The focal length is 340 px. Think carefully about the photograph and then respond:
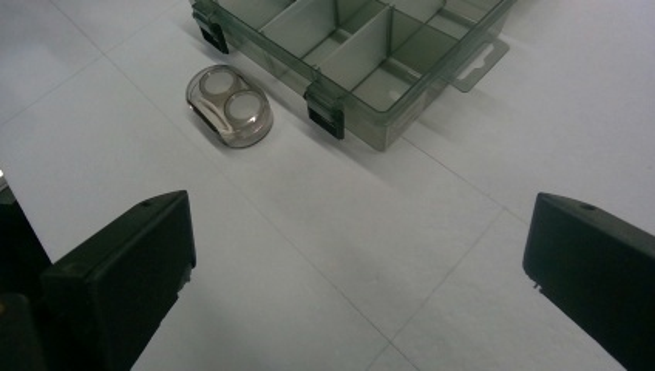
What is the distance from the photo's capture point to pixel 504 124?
201 millimetres

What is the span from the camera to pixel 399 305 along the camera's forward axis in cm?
16.7

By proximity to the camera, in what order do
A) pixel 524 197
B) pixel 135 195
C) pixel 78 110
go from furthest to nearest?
1. pixel 78 110
2. pixel 135 195
3. pixel 524 197

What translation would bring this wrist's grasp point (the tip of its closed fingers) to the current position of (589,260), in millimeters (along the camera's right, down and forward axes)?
(48, 10, -40)

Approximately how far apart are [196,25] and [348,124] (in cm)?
17.0

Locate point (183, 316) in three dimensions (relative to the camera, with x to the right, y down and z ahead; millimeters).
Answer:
(-76, 69, 177)

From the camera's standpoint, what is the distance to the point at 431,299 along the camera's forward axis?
16.6cm

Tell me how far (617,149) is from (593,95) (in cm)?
3.8

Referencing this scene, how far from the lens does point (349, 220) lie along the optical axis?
0.188 metres

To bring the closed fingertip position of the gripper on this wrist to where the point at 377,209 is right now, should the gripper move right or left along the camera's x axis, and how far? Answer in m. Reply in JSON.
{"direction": "right", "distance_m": 0.020}

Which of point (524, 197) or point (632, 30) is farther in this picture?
point (632, 30)

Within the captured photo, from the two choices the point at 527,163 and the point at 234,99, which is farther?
the point at 234,99

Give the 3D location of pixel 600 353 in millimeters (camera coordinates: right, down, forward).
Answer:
(122, 75, 149)

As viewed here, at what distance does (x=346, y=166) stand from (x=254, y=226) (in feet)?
0.213

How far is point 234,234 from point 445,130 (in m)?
0.140

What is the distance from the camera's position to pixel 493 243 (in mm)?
173

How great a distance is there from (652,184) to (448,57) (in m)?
0.127

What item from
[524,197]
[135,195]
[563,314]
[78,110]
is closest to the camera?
[563,314]

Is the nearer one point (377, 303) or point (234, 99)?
point (377, 303)

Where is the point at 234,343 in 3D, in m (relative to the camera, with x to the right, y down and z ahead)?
(-0.047, 0.080, 0.168)

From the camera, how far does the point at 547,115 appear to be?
0.658 ft

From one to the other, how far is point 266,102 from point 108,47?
16.9cm

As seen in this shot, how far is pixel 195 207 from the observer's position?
0.668ft

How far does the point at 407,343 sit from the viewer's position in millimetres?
159

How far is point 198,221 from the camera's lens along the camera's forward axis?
0.654 ft

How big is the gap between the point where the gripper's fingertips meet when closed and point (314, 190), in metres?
0.087

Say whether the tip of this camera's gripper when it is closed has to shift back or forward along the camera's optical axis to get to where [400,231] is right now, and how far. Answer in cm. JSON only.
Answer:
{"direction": "forward", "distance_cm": 6.9}
